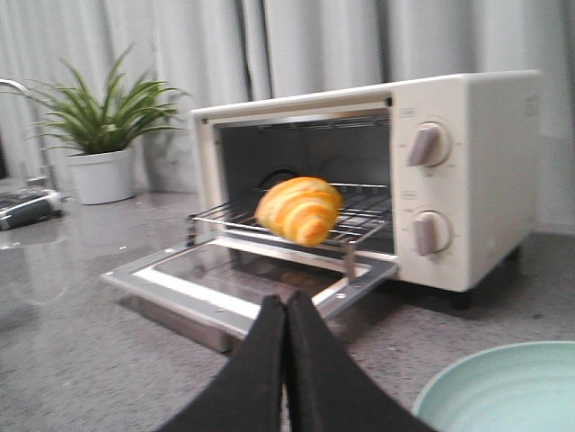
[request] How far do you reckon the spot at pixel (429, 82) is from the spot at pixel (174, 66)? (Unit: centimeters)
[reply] about 89.3 cm
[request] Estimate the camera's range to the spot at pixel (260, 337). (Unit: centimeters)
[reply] about 8.9 cm
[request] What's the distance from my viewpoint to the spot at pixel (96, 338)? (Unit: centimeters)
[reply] about 42.4 cm
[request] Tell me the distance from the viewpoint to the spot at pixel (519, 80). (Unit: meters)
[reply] about 0.413 m
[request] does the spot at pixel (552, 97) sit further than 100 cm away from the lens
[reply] no
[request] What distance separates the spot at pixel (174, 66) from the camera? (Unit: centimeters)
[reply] about 111.0 cm
